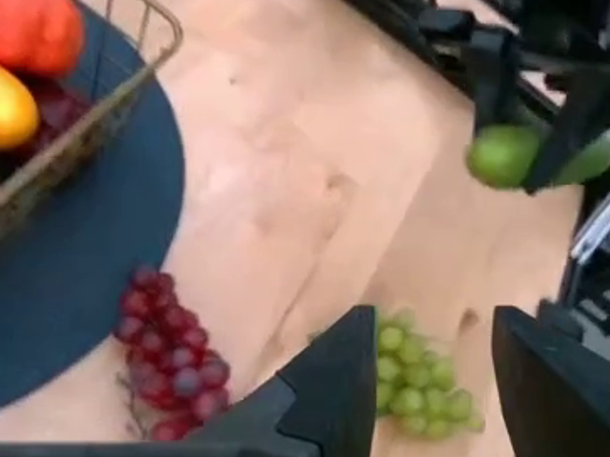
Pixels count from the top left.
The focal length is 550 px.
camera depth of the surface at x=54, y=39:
13.5 inches.
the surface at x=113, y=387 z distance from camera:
14.5 inches.
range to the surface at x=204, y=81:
19.7 inches.
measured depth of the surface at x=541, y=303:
20.4 inches.
